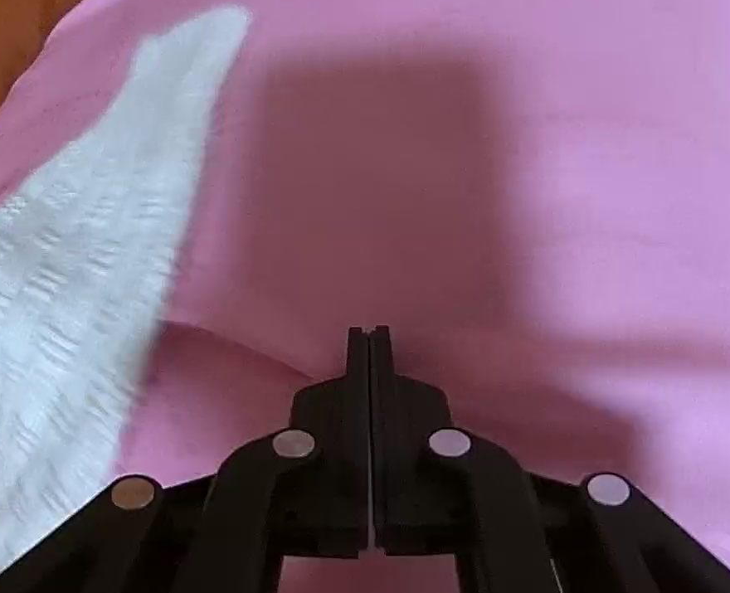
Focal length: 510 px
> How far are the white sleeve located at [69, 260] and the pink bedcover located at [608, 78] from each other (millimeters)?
234 mm
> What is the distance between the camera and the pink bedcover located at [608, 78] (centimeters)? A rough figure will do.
15 cm
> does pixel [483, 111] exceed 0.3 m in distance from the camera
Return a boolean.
false
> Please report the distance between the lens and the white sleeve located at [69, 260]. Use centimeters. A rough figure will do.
21 cm
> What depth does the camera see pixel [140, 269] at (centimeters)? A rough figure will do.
19 cm
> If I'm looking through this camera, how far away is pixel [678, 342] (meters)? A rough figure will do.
0.12 m
